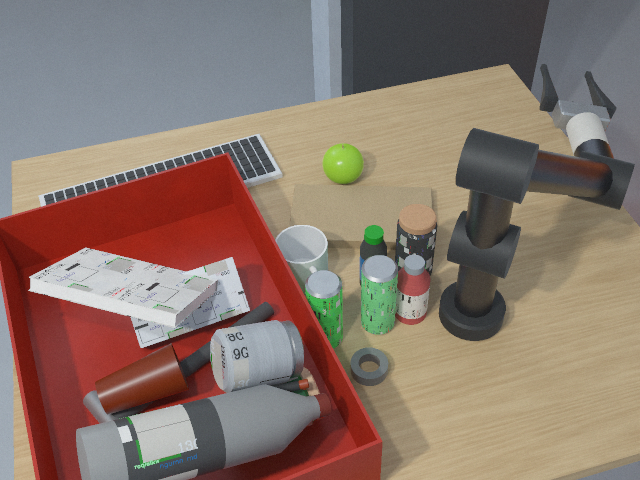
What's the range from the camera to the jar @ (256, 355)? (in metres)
0.97
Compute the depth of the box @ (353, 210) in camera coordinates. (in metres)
1.35
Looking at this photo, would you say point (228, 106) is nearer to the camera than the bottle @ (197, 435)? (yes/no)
no
